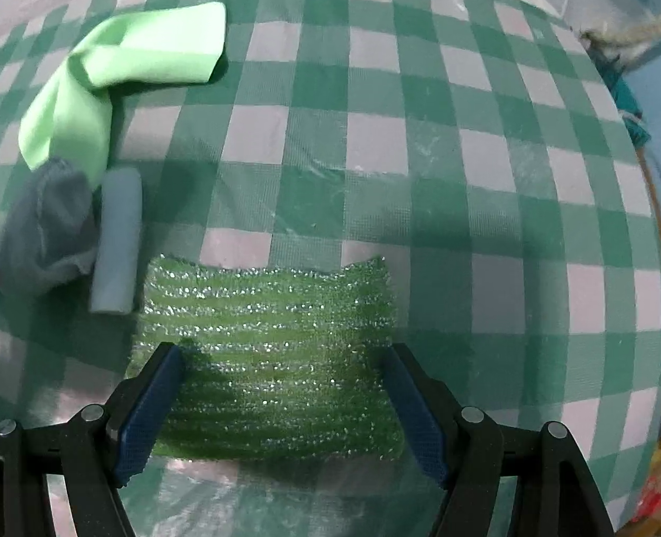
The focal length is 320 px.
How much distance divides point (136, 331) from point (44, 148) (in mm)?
136

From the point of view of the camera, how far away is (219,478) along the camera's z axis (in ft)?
0.328

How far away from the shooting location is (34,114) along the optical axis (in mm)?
123

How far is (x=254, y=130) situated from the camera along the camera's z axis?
0.146 metres

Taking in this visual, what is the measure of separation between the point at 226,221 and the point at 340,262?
5.2cm

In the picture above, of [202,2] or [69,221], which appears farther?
[202,2]

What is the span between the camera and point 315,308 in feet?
0.398

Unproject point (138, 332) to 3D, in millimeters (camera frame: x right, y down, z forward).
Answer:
(-77, 27, 114)

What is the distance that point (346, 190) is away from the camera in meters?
0.142

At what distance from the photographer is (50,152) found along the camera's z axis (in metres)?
0.118

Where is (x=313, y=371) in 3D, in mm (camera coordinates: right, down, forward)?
(-6, 37, 114)

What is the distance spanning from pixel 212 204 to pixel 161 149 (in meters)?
0.045

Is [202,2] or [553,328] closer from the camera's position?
[553,328]

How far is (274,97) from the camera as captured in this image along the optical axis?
0.151 meters

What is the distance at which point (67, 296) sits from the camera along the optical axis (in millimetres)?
116

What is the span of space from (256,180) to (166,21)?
14.3 centimetres

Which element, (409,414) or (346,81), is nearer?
(409,414)

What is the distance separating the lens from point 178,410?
0.104 m

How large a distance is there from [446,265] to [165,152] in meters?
0.144

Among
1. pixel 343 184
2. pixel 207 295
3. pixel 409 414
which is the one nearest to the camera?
pixel 409 414

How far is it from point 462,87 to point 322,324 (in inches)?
6.16

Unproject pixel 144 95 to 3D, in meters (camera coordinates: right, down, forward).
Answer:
(-0.104, -0.101, 0.146)

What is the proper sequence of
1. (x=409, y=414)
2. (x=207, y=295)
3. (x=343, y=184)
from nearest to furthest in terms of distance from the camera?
(x=409, y=414) < (x=207, y=295) < (x=343, y=184)
